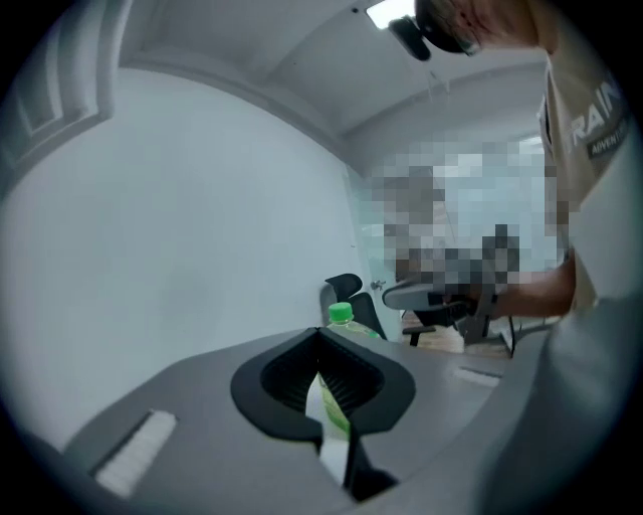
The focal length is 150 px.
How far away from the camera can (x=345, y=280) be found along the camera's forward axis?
3.423 ft

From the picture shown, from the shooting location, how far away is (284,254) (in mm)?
837

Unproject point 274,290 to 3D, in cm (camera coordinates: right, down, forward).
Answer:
(-24.1, 17.1, 74.7)

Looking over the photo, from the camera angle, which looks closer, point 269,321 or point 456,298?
point 456,298

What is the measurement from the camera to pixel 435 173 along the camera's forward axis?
1606 millimetres

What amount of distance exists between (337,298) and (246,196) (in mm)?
748

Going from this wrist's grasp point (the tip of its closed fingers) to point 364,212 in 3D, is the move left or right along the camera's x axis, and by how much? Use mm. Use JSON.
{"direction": "right", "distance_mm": 495}

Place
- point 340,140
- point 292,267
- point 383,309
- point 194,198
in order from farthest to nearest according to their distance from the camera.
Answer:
point 340,140 > point 383,309 > point 292,267 > point 194,198

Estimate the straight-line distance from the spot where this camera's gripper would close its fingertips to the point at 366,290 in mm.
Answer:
1372

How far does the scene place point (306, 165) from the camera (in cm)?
114.9

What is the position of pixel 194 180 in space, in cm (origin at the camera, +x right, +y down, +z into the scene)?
(-56.8, -34.1, 51.6)

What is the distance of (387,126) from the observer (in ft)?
5.90

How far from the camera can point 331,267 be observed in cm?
112.1

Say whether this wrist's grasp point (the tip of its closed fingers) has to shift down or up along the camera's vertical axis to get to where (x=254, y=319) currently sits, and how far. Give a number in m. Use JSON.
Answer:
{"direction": "down", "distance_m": 0.233}

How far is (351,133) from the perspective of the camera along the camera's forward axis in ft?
6.90

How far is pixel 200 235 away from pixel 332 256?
0.85 m

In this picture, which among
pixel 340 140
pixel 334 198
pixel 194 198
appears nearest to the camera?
pixel 194 198

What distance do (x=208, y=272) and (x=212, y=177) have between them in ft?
1.46

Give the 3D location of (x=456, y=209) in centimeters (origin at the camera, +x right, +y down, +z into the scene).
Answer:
(171.8, -60.2, 151.4)

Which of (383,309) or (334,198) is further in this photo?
(383,309)

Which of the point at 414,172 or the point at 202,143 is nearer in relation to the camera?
the point at 202,143

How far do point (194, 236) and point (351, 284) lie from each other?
3.121 feet

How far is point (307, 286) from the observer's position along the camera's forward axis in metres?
0.92

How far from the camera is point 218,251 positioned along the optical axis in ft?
1.88

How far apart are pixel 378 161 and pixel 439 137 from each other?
3.240ft

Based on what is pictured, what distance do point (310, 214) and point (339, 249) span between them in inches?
14.50

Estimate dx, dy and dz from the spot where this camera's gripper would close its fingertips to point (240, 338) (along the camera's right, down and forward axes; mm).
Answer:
(-358, 299, 452)
